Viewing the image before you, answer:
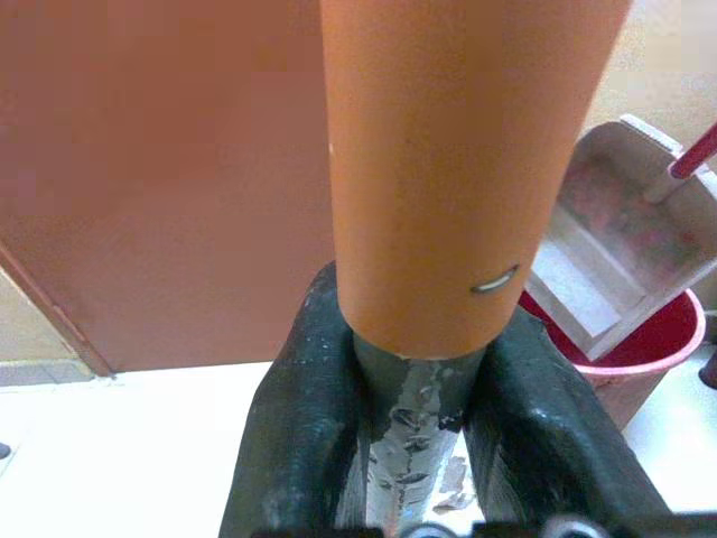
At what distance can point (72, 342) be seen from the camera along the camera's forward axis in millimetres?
938

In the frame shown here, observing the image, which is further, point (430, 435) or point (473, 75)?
point (430, 435)

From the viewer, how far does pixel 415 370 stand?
6.3 cm

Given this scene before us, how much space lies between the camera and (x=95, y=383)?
3.220 ft

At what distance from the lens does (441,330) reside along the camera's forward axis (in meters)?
0.058

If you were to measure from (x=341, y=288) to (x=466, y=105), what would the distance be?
1.13 inches

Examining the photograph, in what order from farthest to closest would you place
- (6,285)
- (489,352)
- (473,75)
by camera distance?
(6,285) > (489,352) > (473,75)

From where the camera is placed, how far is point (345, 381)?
0.063 meters

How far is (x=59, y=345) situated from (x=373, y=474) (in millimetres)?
1083

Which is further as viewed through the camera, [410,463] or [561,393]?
[410,463]

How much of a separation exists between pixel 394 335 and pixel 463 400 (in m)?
0.021

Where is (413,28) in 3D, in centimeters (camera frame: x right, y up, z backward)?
(0.5, 2.4, -4.5)

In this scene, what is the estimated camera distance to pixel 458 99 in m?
0.048

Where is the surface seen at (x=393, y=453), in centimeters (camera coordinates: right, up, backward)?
(0.6, -3.3, -8.0)

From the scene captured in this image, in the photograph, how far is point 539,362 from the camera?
6.5 centimetres

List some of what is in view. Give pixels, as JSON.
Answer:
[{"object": "dustpan", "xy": [606, 258]}]

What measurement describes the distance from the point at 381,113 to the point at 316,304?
0.109 feet

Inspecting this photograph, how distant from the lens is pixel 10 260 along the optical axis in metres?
0.791
